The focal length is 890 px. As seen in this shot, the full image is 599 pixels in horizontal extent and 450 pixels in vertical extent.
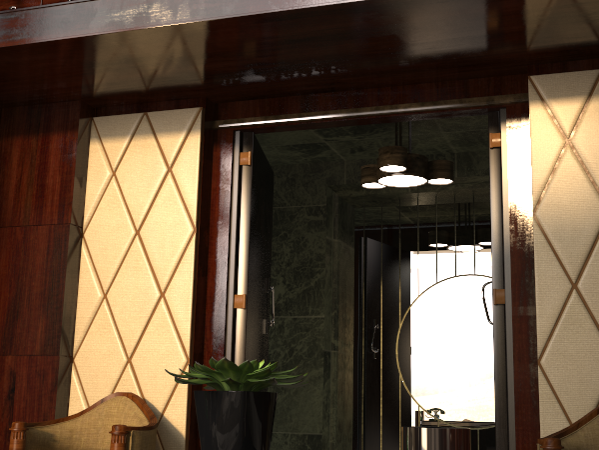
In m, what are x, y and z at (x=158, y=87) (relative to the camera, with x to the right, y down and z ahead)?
(-0.65, -0.63, 4.09)

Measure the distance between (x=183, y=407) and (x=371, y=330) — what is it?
2007 mm

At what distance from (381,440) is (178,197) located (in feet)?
7.47

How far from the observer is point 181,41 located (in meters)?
3.56

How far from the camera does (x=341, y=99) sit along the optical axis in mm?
4067

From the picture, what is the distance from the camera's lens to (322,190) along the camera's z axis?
5.60 metres

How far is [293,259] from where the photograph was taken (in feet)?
18.3

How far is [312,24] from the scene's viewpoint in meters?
3.36

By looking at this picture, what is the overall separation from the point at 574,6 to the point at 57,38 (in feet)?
6.60

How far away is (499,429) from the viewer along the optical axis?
3599mm

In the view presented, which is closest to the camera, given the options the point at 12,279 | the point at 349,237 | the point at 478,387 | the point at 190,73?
the point at 190,73

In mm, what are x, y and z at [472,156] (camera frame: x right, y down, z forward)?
(1045, -413, 5317)

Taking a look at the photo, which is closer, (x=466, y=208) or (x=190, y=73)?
(x=190, y=73)

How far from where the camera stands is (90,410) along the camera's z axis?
3.90 meters

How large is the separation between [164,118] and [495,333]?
1.82 m

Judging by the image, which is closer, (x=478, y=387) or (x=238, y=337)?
(x=238, y=337)

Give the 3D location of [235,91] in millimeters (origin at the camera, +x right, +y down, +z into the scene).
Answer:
(-300, -621, 4115)

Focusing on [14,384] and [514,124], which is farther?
[14,384]

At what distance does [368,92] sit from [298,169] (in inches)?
67.0

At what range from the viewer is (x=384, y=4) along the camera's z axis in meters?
3.18

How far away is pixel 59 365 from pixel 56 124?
1.16m

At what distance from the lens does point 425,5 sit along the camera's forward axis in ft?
10.4

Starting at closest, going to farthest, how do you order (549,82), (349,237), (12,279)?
(549,82), (12,279), (349,237)
